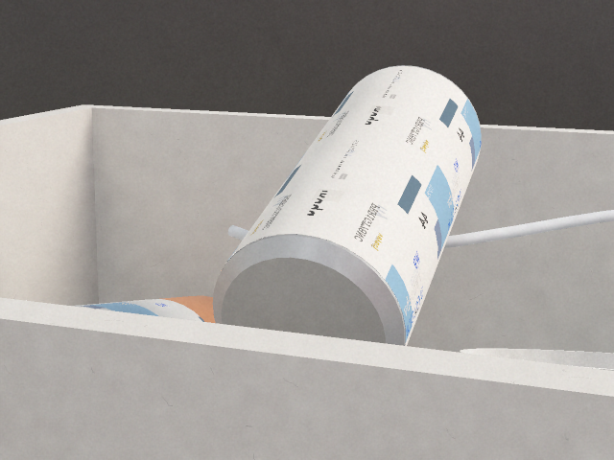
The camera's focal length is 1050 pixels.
### Which would the camera see as farther away: the surface at (471, 251) or the can at (359, 216)? Answer in a sentence.
The surface at (471, 251) lies farther out.

### Depth reading at the surface at (332, 306)? Report lengths in metres. Tell me briefly.
Around 0.266 meters.

### As seen in the photo, which lies farther from the camera: the surface at (577, 401) or the surface at (600, 186)? Answer in a sentence.
It would be the surface at (600, 186).

### distance from camera to the surface at (565, 432)? Report lengths in metres. Tell me briefly.
About 0.148 meters.

### How far does the camera sit from the surface at (90, 339)? Report lengths in metres. Answer in a sentence.
It's 0.171 meters away.

### What depth would a depth sensor at the camera report for the surface at (250, 366)? Report lengths in metres. Answer in a sentence.
The depth is 0.163 meters.

